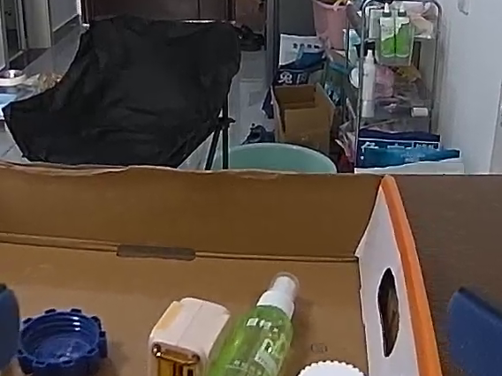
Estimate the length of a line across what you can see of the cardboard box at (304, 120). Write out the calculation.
Actual size ≈ 19.8 cm
Endpoints: (276, 120), (333, 120)
Size in pixels = 333 − 276 = 57 px
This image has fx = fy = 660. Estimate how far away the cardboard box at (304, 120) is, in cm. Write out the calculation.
Depth = focal length × actual size / size in pixels = 660 × 19.8 / 57 = 229.3 cm
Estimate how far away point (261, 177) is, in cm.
44.8
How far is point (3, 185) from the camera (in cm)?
46.9
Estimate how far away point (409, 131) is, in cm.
201.3
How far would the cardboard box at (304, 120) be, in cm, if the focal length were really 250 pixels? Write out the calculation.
Depth = focal length × actual size / size in pixels = 250 × 19.8 / 57 = 86.8 cm
